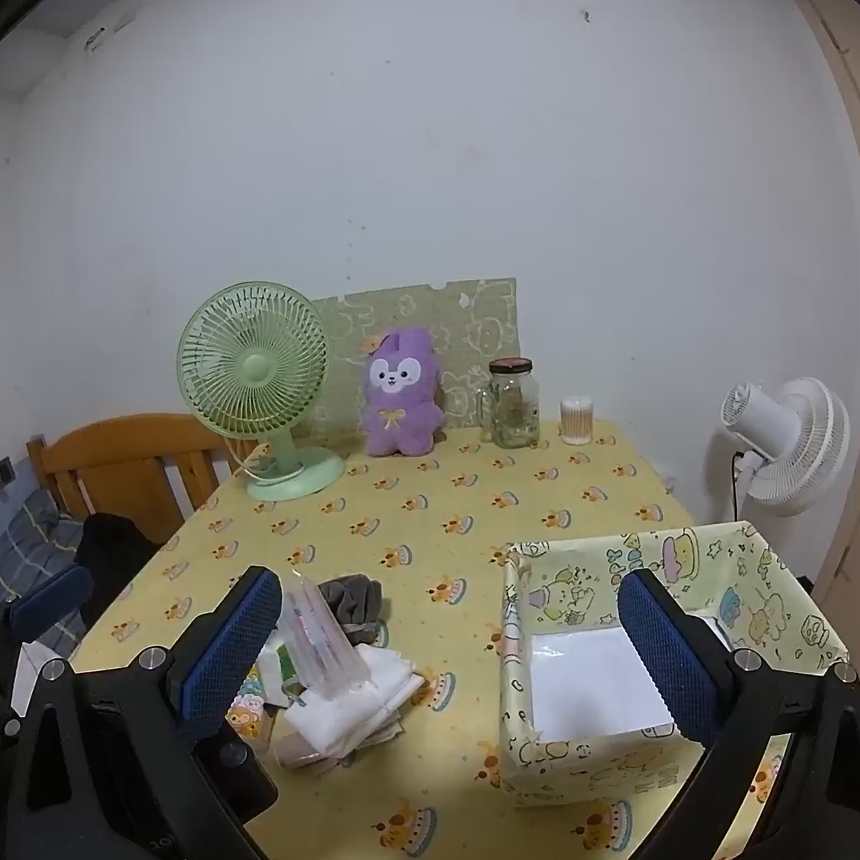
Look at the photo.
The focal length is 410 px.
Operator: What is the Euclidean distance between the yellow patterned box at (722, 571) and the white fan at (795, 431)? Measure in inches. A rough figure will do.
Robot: 21 in.
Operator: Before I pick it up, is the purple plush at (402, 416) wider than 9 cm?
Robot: Yes.
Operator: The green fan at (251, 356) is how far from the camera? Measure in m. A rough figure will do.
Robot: 0.46 m.
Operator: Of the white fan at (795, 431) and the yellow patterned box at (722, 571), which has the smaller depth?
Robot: The yellow patterned box.
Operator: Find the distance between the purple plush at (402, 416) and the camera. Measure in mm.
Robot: 665 mm.
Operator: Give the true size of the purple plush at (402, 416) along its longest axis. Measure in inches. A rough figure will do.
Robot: 9 in.
